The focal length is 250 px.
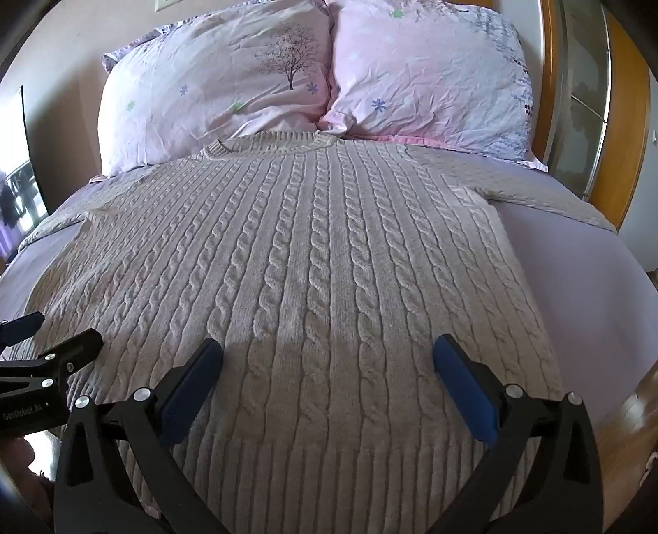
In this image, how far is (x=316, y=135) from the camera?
378mm

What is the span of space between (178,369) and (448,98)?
0.485 m

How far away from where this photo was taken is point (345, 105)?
0.372m

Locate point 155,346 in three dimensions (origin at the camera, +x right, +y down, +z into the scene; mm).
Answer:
(-94, 43, 109)

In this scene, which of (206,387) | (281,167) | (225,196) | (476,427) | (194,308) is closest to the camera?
(476,427)

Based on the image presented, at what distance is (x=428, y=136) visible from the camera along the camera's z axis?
1.301 feet

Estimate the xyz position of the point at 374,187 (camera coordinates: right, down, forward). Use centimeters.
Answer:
(4.6, -8.0, 24.5)

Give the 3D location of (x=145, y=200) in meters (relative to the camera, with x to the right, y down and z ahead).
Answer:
(-0.235, -0.085, 0.254)

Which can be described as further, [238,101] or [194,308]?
[238,101]

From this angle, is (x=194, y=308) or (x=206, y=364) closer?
(x=206, y=364)

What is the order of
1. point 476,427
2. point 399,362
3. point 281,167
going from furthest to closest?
point 281,167 → point 399,362 → point 476,427

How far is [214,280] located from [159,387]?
0.088 m

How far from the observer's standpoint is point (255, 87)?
0.335m

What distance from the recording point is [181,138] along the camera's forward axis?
351 millimetres

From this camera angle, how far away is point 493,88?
29.4 cm

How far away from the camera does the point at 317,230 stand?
18.8 centimetres

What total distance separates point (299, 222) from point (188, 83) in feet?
1.210

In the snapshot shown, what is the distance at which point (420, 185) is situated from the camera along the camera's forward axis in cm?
24.9

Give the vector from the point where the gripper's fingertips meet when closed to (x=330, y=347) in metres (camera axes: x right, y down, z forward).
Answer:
(0.000, 0.001, -0.014)

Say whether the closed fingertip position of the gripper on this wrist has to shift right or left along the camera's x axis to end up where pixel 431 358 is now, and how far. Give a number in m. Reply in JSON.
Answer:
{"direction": "right", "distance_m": 0.048}

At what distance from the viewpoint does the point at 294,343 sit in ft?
0.383

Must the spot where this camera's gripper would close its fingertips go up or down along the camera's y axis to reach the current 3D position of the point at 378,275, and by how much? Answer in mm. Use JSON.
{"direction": "up", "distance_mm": 31}

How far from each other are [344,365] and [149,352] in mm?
105

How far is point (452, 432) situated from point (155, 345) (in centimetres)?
15.1

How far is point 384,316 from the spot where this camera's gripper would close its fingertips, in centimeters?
3.0

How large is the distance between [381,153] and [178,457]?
14.87 inches

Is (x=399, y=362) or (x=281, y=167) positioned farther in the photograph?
(x=281, y=167)
